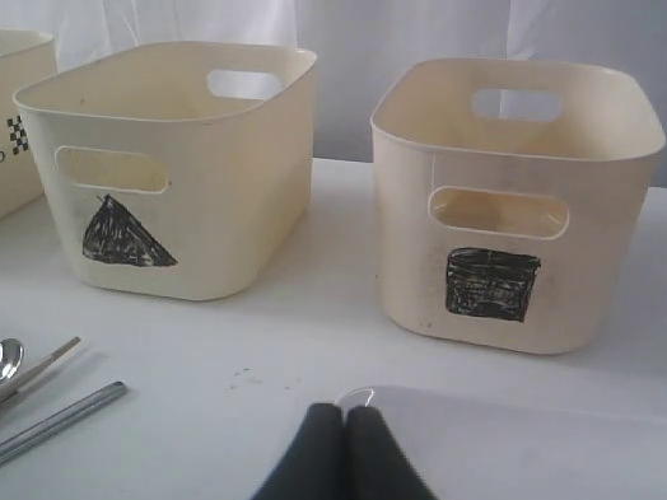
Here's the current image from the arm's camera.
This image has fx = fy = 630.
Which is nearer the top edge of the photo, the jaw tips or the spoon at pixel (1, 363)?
the spoon at pixel (1, 363)
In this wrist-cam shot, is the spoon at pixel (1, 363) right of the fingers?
no
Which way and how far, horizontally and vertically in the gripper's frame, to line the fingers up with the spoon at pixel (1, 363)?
21.6 cm left and 12.0 cm down
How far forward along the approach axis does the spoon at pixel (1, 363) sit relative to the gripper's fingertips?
roughly 26.5 cm
